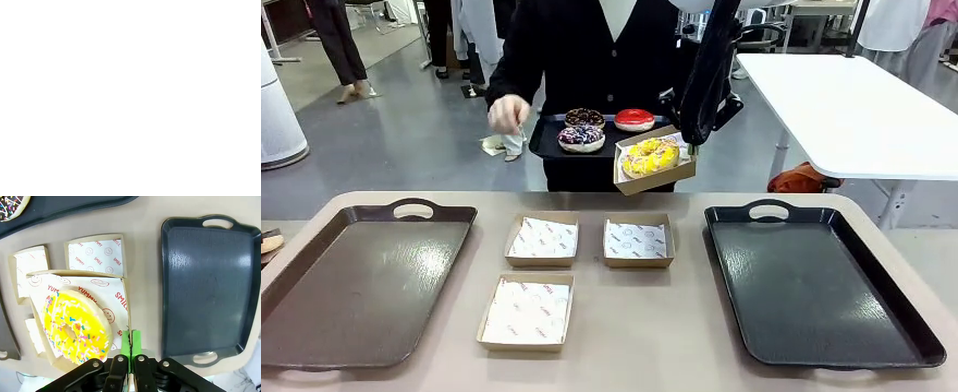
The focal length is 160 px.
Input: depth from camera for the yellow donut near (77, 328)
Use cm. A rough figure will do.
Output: roughly 14 centimetres
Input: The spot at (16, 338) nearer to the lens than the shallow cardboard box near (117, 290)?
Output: nope
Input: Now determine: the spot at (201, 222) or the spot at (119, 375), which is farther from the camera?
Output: the spot at (201, 222)
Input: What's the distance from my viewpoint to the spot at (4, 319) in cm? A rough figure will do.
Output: roughly 41 centimetres
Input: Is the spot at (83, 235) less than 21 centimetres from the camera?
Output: nope
